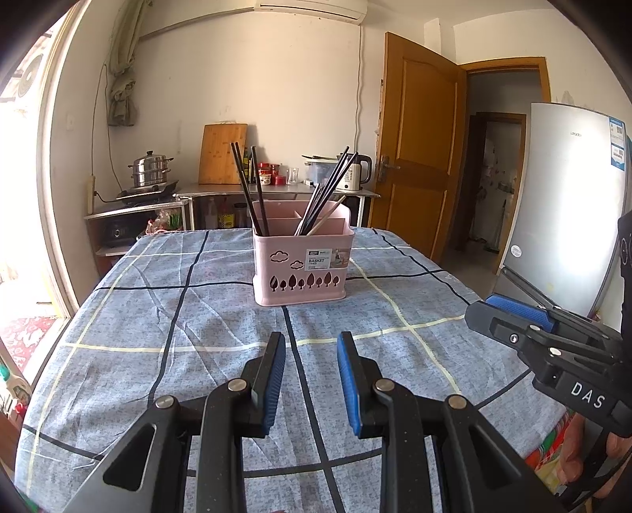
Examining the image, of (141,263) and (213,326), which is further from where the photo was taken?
(141,263)

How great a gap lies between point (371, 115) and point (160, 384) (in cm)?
204.0

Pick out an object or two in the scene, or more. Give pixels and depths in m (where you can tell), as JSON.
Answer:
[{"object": "wooden door", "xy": [418, 154], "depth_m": 1.435}, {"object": "bamboo cutting board", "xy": [223, 154], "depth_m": 1.427}, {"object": "pink plastic utensil basket", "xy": [302, 260], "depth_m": 0.350}, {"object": "silver refrigerator", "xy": [568, 197]}, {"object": "stacked steamer pot", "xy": [152, 167], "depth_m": 1.112}, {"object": "blue checked cloth", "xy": [166, 315], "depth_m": 0.307}]

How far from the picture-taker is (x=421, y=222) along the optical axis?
1.71m

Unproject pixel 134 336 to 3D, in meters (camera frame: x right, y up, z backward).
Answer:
(-0.245, -0.082, -0.260)

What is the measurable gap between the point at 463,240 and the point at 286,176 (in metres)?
2.68

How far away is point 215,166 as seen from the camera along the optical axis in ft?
4.75

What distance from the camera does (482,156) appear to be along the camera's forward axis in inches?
94.93

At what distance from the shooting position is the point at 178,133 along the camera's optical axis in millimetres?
1309

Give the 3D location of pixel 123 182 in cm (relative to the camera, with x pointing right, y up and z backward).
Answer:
(-141.4, 70.5, -129.9)

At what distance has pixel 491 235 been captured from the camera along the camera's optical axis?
3122 millimetres

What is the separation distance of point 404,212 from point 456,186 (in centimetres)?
56.4

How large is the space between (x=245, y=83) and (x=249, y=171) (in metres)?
0.69

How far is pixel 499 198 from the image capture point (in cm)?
285.8

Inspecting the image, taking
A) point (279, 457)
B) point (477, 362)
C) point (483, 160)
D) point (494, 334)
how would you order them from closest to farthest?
point (494, 334), point (279, 457), point (477, 362), point (483, 160)

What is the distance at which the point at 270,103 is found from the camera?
4.536 ft

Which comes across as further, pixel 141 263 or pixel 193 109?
pixel 193 109

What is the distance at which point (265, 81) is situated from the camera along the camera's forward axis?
1.29 m
